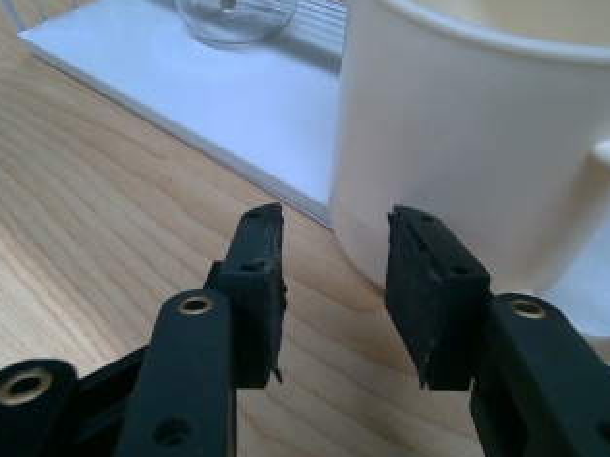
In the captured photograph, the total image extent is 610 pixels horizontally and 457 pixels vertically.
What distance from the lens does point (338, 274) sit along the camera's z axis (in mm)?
167

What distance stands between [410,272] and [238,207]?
0.115 meters

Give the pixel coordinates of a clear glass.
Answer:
(238,12)

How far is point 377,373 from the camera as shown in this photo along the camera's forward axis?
142 mm

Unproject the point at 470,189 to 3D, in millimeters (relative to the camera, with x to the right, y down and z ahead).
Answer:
(35, -8, 88)

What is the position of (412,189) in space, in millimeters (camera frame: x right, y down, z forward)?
(24, -9, 96)

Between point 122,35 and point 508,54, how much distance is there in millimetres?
258

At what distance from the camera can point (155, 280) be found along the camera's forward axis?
167mm

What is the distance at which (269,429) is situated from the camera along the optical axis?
132 mm

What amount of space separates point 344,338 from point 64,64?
0.229m

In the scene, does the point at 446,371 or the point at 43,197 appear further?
the point at 43,197

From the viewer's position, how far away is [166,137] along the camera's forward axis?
22.0cm

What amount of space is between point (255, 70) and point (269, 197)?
0.081 m

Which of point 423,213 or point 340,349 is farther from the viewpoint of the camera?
point 340,349

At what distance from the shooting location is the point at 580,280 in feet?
0.477

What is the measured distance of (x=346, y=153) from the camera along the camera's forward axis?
11.6 centimetres

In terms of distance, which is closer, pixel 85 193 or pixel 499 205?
pixel 499 205

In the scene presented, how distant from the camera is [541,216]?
89 mm

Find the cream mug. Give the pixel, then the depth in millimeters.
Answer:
[512, 149], 78 millimeters
